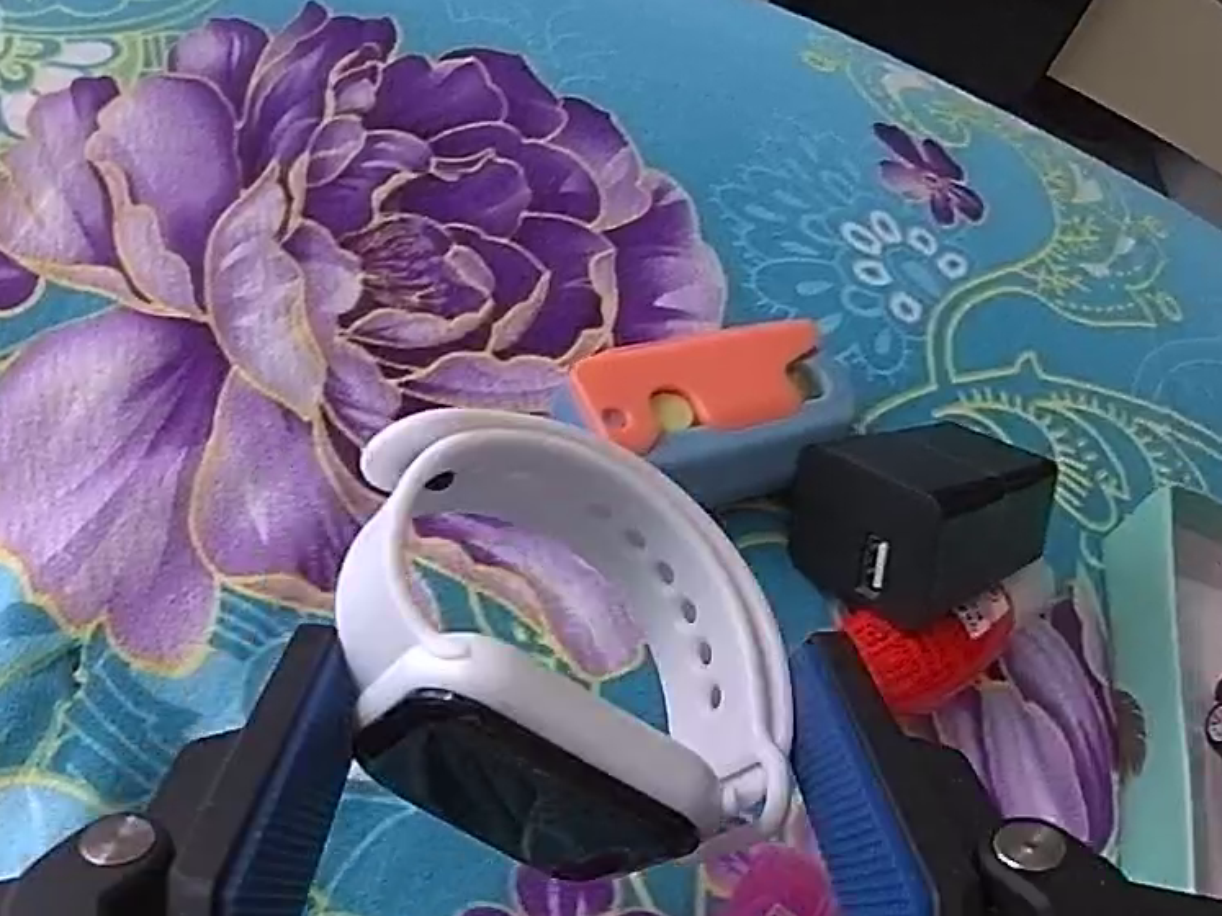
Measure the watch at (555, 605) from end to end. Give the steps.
Real span ~ 5.9 cm
Edges: (526, 413), (596, 878)
Apparent span = sqrt((596 - 526)**2 + (878 - 413)**2) = 470 px
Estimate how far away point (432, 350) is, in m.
0.23
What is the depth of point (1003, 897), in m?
0.07
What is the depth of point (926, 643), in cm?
19.8
